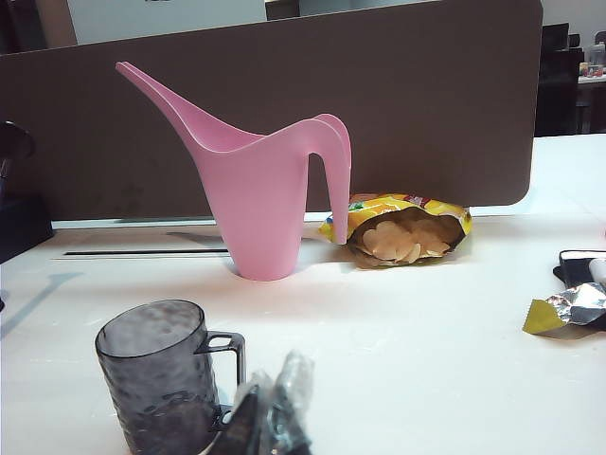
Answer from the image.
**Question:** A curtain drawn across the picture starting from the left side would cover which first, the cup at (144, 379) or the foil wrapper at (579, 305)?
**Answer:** the cup

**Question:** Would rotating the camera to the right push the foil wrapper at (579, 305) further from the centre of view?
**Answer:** no

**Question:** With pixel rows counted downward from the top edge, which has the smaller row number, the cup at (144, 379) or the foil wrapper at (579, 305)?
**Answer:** the foil wrapper

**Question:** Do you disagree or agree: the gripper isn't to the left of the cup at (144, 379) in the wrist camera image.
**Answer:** agree

